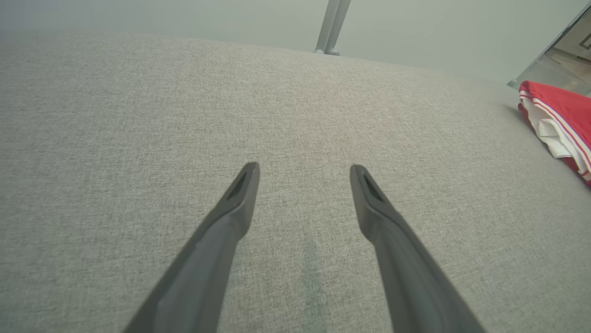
the metal post near <330, 27> camera distance ... 60.9 cm
real distance the spot at <83, 56> to the metal post near <330, 27> ... 55.9 cm
the spot at <377, 286> to the spot at <499, 264> dist ... 11.4 cm
the spot at <324, 203> distance from lens ... 16.5 cm
sensor-to-spot at <377, 286> distance ... 14.0 cm
